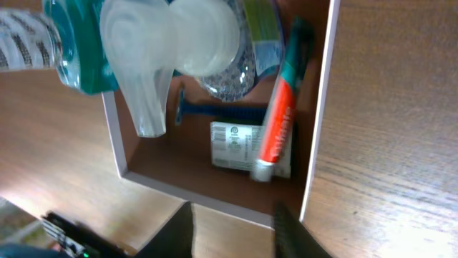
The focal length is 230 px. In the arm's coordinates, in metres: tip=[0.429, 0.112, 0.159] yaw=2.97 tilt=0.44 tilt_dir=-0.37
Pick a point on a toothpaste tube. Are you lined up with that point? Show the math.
Toothpaste tube: at (279, 119)
Going straight down, the gripper lands at: (289, 123)
Gap right in the image ≈ -0.008 m
Gap up in the image ≈ 0.004 m
Image right, in the arm's axes = (cos(yaw), sin(yaw)) = (cos(2.97), sin(2.97)) = (-0.985, 0.171)
Image up, in the arm's axes = (-sin(yaw), cos(yaw)) = (-0.171, -0.985)
Move = gap right * image right + gap up * image up = -0.008 * (-0.985, 0.171) + 0.004 * (-0.171, -0.985) = (0.007, -0.005) m
Target = tip + move = (0.429, 0.112) + (0.007, -0.005) = (0.436, 0.107) m
Length of the move = sqrt(0.007^2 + (-0.005)^2) = 0.009 m
Lined up (within 0.02 m)? 0.009 < 0.02, so yes
